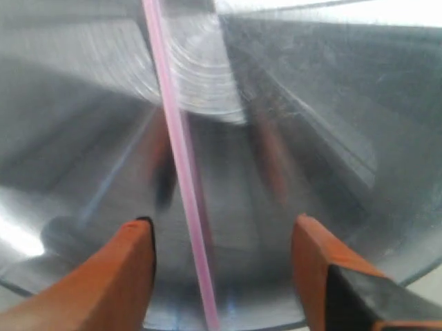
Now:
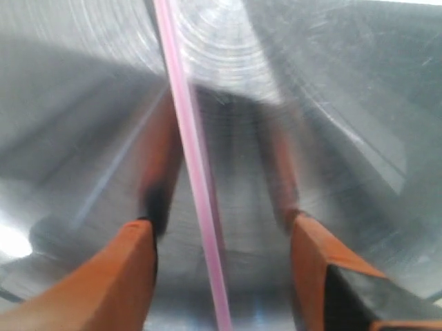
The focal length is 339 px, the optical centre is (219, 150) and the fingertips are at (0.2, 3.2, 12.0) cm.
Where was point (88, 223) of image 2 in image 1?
[93, 224]
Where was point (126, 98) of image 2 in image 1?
[123, 111]
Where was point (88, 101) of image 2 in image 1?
[90, 115]
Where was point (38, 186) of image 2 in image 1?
[46, 191]
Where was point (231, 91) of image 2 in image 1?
[214, 103]
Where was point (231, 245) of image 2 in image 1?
[220, 241]
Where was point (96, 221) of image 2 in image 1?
[100, 222]
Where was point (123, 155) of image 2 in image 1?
[121, 162]
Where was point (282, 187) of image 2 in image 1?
[267, 185]
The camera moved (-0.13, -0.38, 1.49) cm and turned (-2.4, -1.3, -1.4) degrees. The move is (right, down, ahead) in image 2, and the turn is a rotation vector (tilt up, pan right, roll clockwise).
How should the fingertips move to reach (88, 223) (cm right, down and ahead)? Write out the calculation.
In image 1: (93, 224)
Lens distortion: small
Without the rotation = (93, 224) rotated by (2.4, 1.3, 1.4) degrees = (101, 206)
Shift in y = 206 − 223 = -17 px
Pixels from centre = 206 − 150 = 56 px
Depth = (focal length × move down − pixels from centre × move ahead) / shift = (339 × (-0.38) − 56 × 1.49) / (-17) = (-128.82 − 83.44) / (-17) = -212.26 / (-17) = 12.5 cm
Right of the camera = (x − centre x) × depth / focal length = (88 − 219) × 12.5 / 339 = -4.8 cm
Down from the camera = (y − centre y) × depth / focal length = (223 − 150) × 12.5 / 339 = 2.7 cm
From the fingertips = (right, down, depth) − fingertips = (-4.8, 2.7, 12.5) − (0.2, 3.2, 12.0) = (-5.0, -0.5, 0.5) cm
Between the fingers? maybe
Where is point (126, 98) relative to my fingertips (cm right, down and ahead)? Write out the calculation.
In image 1: (123, 111)
Lens distortion: small
Without the rotation = (123, 111) rotated by (2.4, 1.3, 1.4) degrees = (132, 95)
Shift in x = 132 − 126 = 6 px, too small to triangulate
Estimated depth ≈ 10.3 cm
Right of the camera = (x − centre x) × depth / focal length = (126 − 219) × 10.3 / 339 = -2.8 cm
Down from the camera = (y − centre y) × depth / focal length = (98 − 150) × 10.3 / 339 = -1.6 cm
From the fingertips = (right, down, depth) − fingertips = (-2.8, -1.6, 10.3) − (0.2, 3.2, 12.0) = (-3.0, -4.8, -1.7) cm
Between the fingers? no
